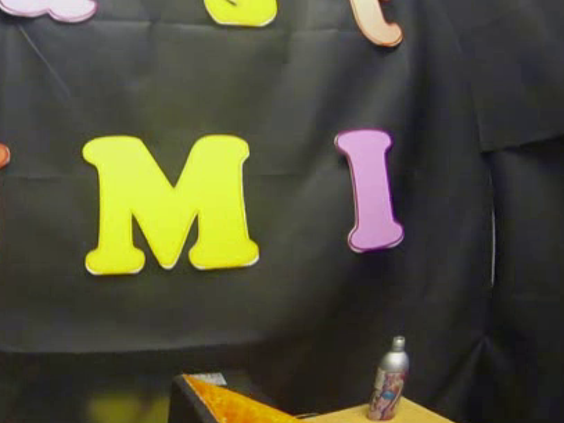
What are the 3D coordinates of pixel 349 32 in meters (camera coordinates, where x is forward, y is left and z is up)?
(1.017, -0.209, 0.472)

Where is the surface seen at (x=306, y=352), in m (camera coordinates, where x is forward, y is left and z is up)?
(0.874, -0.073, -0.316)

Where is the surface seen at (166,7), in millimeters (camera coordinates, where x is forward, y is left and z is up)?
(851, 208, 499)

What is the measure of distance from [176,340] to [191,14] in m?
0.755

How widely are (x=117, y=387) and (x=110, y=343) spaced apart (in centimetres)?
22.4

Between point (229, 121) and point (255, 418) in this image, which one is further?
point (229, 121)

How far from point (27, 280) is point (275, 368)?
0.514 m

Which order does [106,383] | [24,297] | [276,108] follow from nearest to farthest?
[106,383], [24,297], [276,108]

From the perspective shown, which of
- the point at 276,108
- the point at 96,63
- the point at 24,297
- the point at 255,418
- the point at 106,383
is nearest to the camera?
the point at 255,418

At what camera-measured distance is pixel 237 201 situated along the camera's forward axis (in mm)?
844

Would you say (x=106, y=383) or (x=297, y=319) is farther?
(x=297, y=319)

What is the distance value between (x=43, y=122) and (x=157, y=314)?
454 millimetres

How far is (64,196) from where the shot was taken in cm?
70.5

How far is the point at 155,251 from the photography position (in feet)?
2.510

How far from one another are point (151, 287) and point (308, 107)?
1.707ft

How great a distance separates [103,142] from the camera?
745 millimetres

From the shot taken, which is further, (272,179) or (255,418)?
(272,179)

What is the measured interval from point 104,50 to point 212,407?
838mm

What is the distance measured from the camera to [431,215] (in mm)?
1024

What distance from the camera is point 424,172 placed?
104.2 centimetres

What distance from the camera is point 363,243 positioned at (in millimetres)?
928

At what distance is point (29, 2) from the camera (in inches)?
28.04

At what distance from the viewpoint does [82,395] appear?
45.8cm
